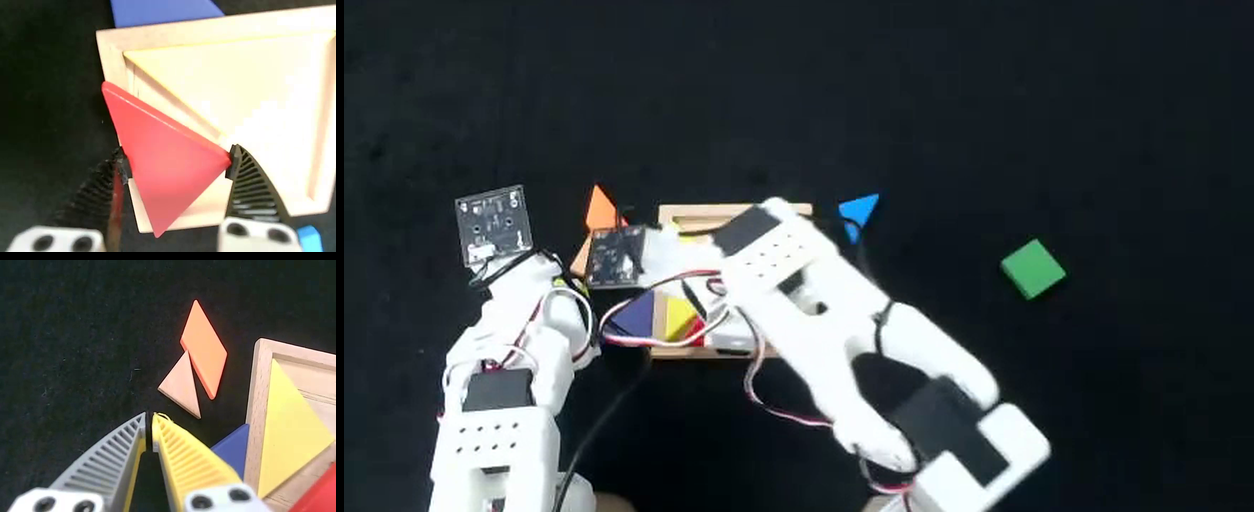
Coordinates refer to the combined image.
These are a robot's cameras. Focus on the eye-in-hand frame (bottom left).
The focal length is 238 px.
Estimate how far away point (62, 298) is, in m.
0.177
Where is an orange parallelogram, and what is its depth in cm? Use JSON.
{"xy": [205, 349], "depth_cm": 16.9}
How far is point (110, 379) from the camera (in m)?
0.165
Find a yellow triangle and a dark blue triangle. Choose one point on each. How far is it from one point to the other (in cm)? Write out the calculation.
Yellow triangle: at (286, 428), depth ≈ 15.9 cm
Dark blue triangle: at (233, 446), depth ≈ 15.2 cm
Difference across the image ≈ 3.8 cm
Depth difference = 15.9 - 15.2 = 0.7 cm
Distance = sqrt(difference across the image^2 + depth difference^2) = sqrt(3.8^2 + 0.7^2) = 3.9 cm
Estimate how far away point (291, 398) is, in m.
0.165
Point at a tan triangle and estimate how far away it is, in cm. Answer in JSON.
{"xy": [181, 386], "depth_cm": 16.0}
